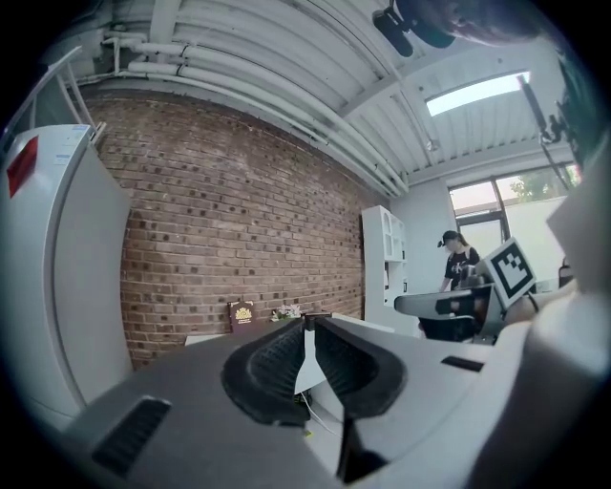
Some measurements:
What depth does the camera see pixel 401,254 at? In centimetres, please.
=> about 189.6 centimetres
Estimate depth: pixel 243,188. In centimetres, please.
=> about 96.7 centimetres
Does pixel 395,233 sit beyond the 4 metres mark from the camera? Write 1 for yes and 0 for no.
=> 0
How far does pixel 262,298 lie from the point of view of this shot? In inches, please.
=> about 37.5 inches
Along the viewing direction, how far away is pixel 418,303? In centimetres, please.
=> about 15.9 centimetres
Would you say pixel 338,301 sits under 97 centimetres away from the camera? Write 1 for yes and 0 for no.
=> 0
